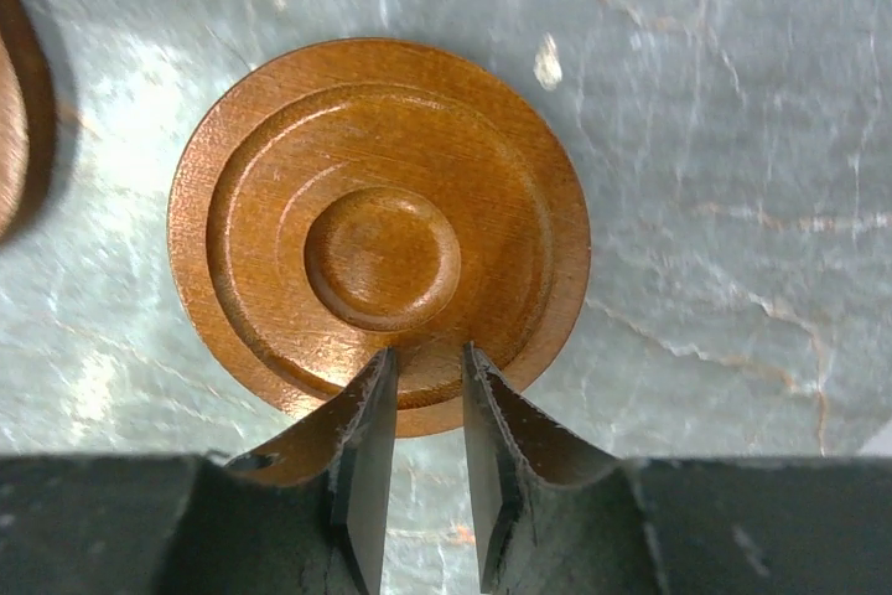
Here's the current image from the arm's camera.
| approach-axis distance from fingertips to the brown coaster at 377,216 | 1 inch |
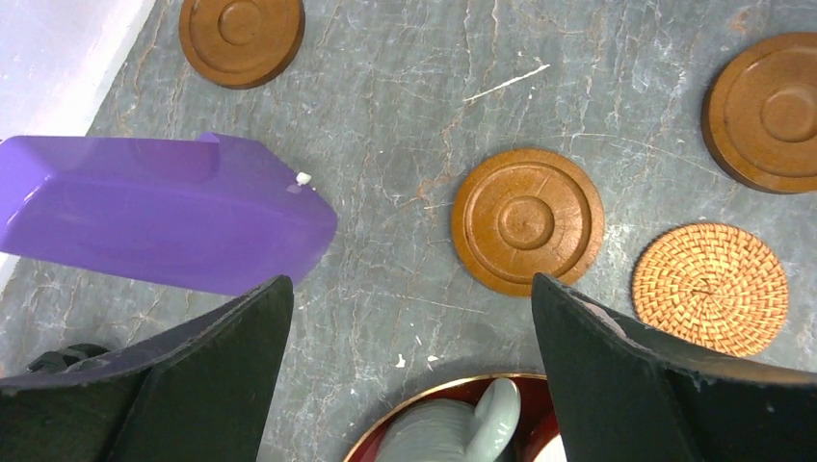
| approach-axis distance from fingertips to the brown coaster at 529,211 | 5 inches |
